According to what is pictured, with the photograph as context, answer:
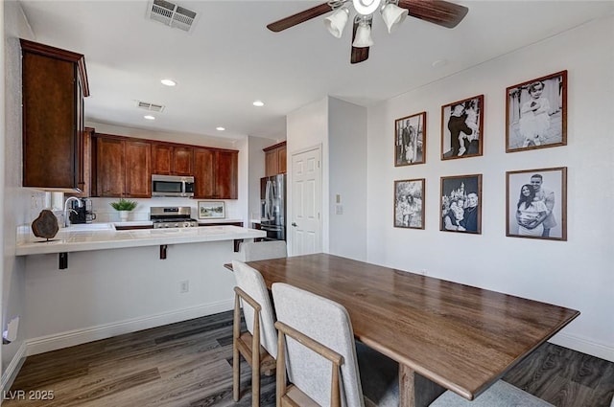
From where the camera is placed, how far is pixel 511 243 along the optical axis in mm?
2629

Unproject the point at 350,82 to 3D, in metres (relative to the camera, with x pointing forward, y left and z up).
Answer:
(3.26, -0.50, 1.38)

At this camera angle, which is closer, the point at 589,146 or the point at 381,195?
the point at 589,146

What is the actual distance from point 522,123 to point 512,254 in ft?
3.92

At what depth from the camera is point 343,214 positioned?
3803 mm

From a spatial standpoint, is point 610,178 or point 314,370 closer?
point 314,370

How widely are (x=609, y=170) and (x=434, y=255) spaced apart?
1.63 meters

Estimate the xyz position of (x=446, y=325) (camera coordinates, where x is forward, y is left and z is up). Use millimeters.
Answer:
(1073, -526, -459)

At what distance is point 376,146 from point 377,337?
3269 mm

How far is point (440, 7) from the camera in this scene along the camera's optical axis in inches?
63.6

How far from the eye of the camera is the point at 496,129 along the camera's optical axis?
9.02 ft

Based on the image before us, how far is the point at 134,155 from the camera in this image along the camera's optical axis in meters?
5.10

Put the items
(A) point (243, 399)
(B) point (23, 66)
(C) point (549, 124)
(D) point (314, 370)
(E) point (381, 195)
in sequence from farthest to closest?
(E) point (381, 195) > (C) point (549, 124) > (B) point (23, 66) > (A) point (243, 399) > (D) point (314, 370)

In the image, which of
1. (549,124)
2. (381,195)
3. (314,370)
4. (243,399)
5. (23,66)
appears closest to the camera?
(314,370)

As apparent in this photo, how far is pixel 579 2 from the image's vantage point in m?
1.99

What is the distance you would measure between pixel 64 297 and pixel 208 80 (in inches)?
98.1

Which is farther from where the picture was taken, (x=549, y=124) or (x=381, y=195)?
(x=381, y=195)

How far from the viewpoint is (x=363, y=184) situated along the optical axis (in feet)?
13.1

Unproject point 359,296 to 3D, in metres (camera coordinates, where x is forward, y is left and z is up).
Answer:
(1.41, -0.26, -0.46)

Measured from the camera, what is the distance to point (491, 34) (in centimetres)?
235

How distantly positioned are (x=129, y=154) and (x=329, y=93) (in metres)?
3.78

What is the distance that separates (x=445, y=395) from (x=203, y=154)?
570 cm

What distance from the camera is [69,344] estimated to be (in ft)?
7.64
